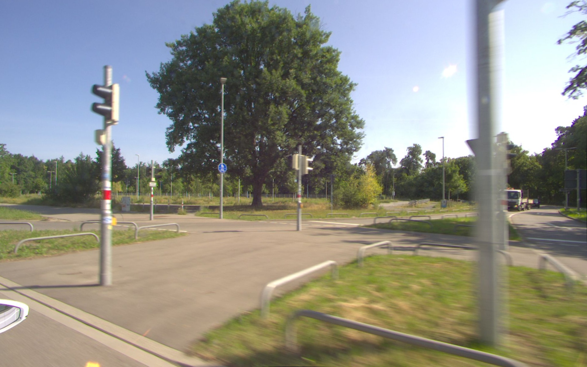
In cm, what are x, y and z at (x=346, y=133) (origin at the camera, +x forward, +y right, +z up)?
(2915, 509, 523)

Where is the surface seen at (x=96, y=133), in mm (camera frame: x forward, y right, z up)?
(4833, -3182, 866)

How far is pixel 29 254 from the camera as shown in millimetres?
7071

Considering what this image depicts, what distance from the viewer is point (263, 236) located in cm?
1069

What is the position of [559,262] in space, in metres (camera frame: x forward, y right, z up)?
(7.56, 6.68, -1.79)

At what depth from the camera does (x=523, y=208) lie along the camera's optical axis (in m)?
38.1

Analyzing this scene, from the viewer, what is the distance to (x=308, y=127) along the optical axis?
2778cm

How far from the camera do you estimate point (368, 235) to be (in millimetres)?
11503

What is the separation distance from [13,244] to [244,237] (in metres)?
6.16

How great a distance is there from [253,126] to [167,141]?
32.7ft

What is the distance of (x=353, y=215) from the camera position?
917 inches

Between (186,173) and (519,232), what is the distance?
103ft

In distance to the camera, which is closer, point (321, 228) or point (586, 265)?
point (586, 265)

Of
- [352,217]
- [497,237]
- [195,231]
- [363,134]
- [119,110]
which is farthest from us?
[363,134]

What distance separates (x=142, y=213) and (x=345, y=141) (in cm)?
1930

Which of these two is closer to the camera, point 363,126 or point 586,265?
point 586,265

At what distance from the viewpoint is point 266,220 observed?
18526 mm

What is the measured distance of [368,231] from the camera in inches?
518

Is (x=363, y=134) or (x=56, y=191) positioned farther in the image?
(x=56, y=191)

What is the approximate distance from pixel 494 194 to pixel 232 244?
7295 mm

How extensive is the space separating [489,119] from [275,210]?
25.2 metres

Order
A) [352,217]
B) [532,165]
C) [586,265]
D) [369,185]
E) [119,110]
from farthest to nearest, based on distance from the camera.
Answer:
[532,165] > [369,185] > [352,217] > [586,265] > [119,110]

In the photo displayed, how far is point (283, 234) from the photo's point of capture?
11.4m
